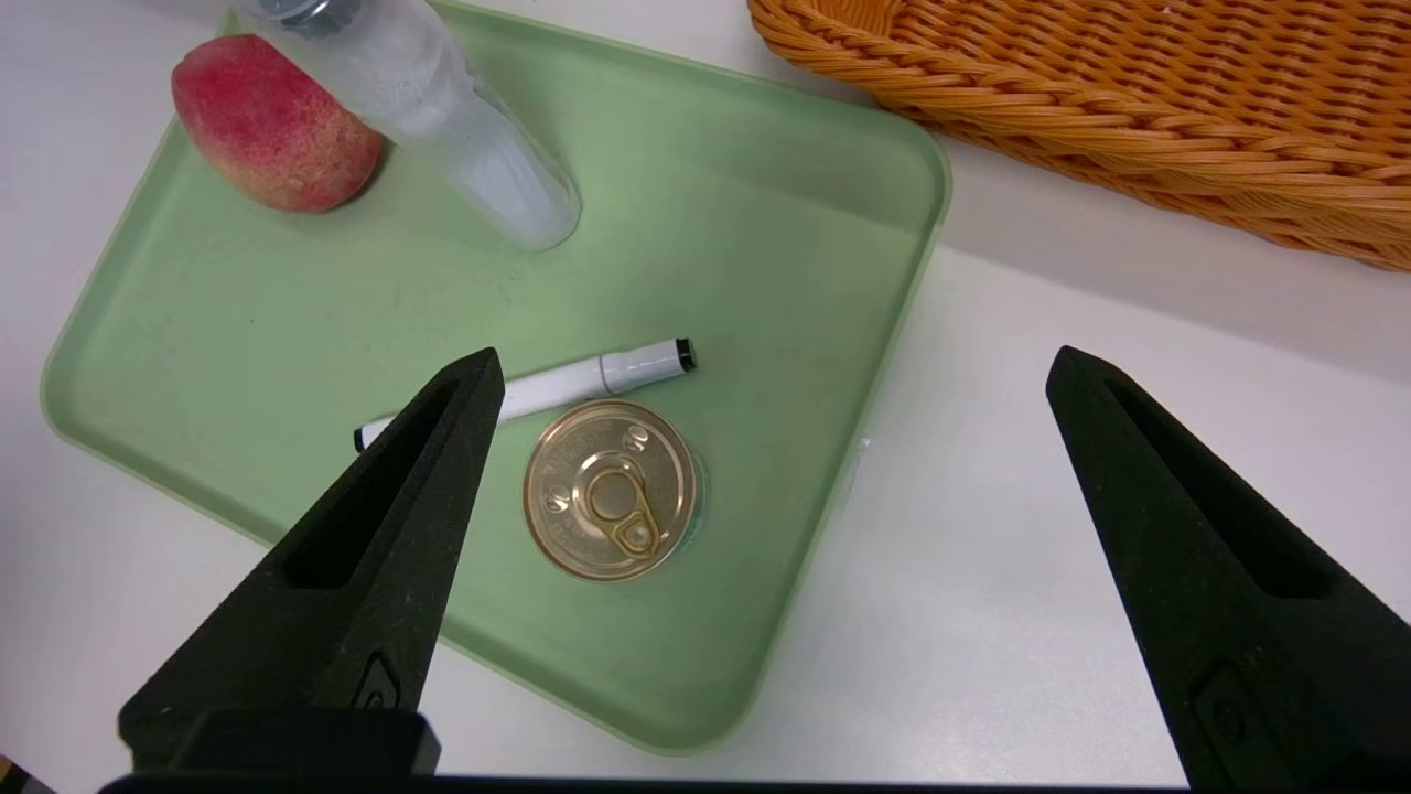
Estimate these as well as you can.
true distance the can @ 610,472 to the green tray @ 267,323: 8.1 in
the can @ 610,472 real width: 2.6 in
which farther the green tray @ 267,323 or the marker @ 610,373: the green tray
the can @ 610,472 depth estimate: 10.3 in
